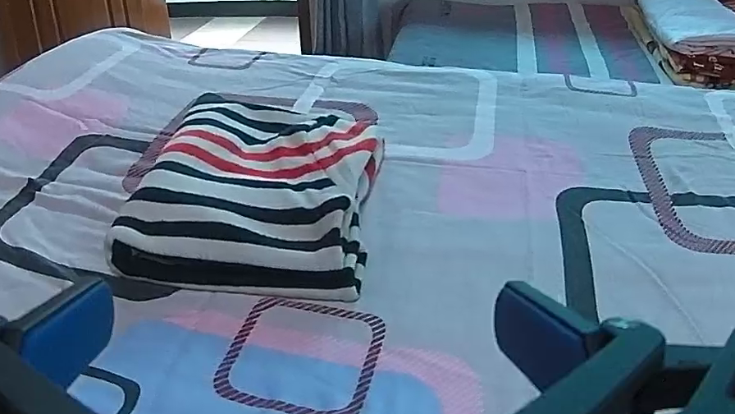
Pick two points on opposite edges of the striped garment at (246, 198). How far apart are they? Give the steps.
Real span ~ 20.7 cm
Edge pixels: (139, 182), (359, 215)
Span in the image = sqrt((359 - 139)**2 + (215 - 182)**2) = 222 px
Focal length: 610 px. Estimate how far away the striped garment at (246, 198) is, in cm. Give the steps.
Distance from the camera = focal length * real span / span in the image = 610 * 20.7 / 222 = 56.9 cm
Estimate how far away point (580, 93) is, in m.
0.79
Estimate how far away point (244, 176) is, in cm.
59.6
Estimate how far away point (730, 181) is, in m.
0.57
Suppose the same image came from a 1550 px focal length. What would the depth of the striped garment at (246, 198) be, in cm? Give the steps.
Distance from the camera = focal length * real span / span in the image = 1550 * 20.7 / 222 = 144.5 cm
